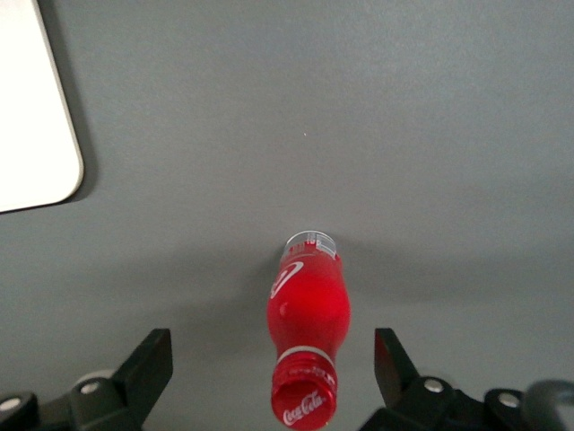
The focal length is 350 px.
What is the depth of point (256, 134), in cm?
29.1
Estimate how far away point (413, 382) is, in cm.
9.9
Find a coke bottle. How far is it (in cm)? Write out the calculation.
Location: (308, 305)
Opposite edges: (269, 330), (347, 330)
Size in the image = 347 - 269 = 78 px
Actual size ≈ 4.3 cm
Distance = focal length · actual size / size in the image = 350 · 4.3 / 78 = 19.3 cm
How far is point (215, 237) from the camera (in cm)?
31.0
